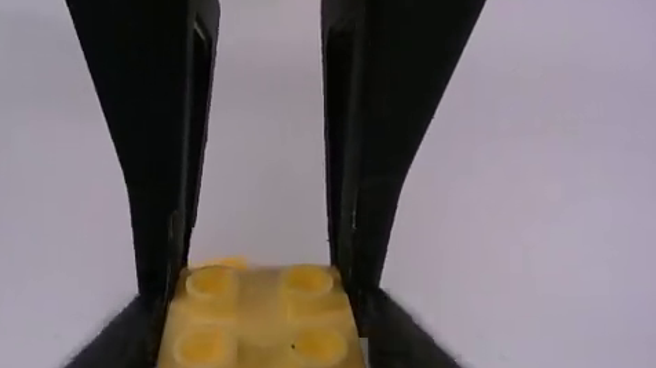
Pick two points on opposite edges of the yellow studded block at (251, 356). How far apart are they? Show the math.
Actual size ≈ 3.0 cm
Edges: (160, 356), (361, 356)
Size in pixels = 361 - 160 = 201 px
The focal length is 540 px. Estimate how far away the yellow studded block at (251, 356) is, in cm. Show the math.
Depth = focal length · actual size / size in pixels = 540 · 3.0 / 201 = 8.1 cm
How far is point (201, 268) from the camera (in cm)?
9.6
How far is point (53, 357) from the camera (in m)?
0.268
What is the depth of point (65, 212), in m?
0.318
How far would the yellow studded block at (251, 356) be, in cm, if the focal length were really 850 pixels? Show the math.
Depth = focal length · actual size / size in pixels = 850 · 3.0 / 201 = 12.7 cm
